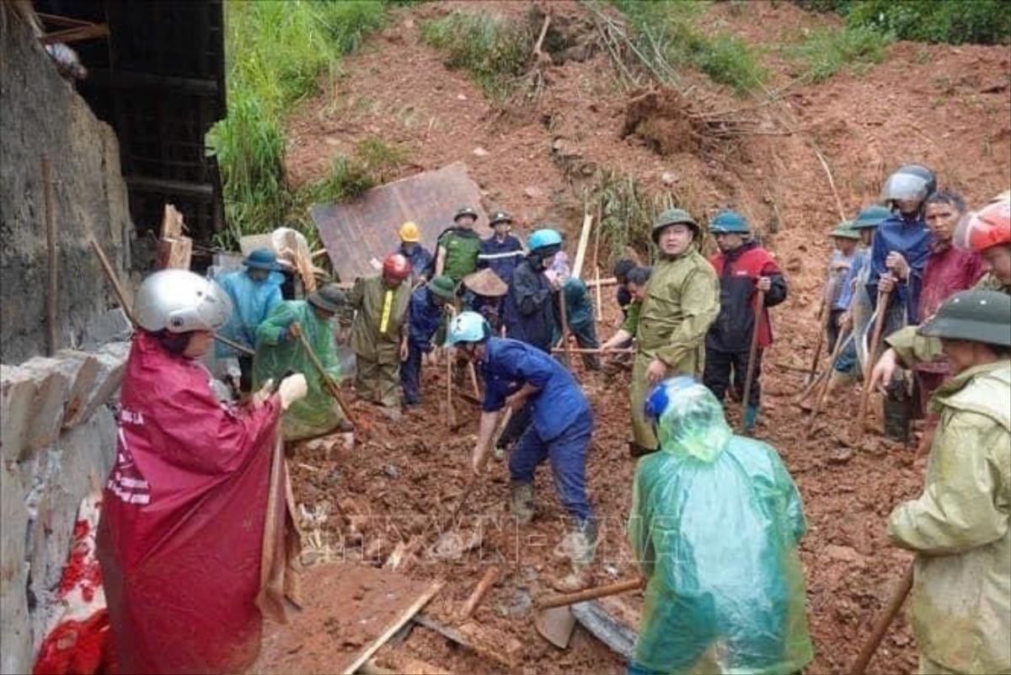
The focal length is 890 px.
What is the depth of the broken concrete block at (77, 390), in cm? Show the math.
Opposite edges: (66, 351), (69, 429)
Physical span ~ 35.7 cm
Apparent span = sqrt((69 - 66)**2 + (429 - 351)**2) = 78 px
Depth = focal length * physical span / apparent span = 890 * 35.7 / 78 = 407.3 cm
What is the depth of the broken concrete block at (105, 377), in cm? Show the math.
Opposite edges: (105, 344), (87, 420)
Physical span ~ 39.2 cm
Apparent span = sqrt((105 - 87)**2 + (420 - 344)**2) = 78 px
Depth = focal length * physical span / apparent span = 890 * 39.2 / 78 = 447.3 cm
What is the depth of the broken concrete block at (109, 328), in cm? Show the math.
Opposite edges: (83, 334), (131, 323)
Physical span ~ 32.5 cm
Apparent span = sqrt((131 - 83)**2 + (334 - 323)**2) = 49 px
Depth = focal length * physical span / apparent span = 890 * 32.5 / 49 = 590.3 cm
